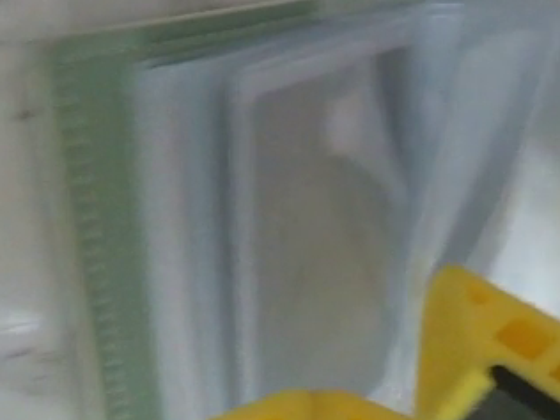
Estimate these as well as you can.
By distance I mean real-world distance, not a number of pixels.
dist the spot at (468, 98) to the spot at (85, 266)? Roughly is fine.
Answer:
About 0.12 metres.
Judge whether the spot at (153, 199) lies more than 0.19 metres away from the camera. Yes or no?
Answer:
No.
How far from the spot at (117, 119) is the spot at (48, 36)? Roughly is fine.
Answer:
About 0.02 metres.
Estimate how far from the lens the spot at (117, 119) is. Roughly is fine.
Answer:
About 0.11 metres.
